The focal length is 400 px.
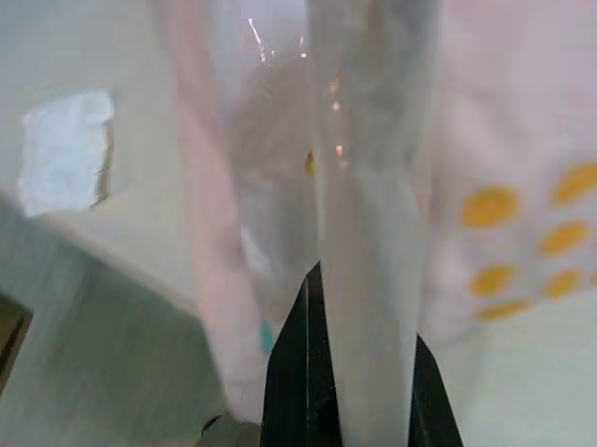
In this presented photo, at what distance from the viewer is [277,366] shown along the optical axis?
6.8cm

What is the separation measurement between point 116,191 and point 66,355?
790 mm

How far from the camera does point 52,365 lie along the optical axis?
0.868 meters

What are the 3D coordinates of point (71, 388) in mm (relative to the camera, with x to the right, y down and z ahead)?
(-483, 351, 866)

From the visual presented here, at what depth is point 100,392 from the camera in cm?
86.4

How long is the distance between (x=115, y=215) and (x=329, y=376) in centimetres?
21.9

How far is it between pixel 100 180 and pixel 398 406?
0.763ft

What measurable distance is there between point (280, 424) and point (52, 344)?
990 millimetres

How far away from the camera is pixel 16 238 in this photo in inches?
34.82

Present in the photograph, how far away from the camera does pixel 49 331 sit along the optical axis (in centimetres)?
86.9

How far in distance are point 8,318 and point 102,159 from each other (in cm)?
82.3

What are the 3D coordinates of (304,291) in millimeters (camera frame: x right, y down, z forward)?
(1, 13, 78)

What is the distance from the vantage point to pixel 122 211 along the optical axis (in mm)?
250

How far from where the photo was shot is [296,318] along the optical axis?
7.4 cm

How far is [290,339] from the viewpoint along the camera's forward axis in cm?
7.1

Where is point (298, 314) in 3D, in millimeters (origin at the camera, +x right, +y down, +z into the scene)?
(0, 17, 75)

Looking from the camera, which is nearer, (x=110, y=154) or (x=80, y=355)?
(x=110, y=154)

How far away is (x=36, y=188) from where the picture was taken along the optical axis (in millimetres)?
259

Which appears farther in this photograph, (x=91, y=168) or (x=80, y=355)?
(x=80, y=355)
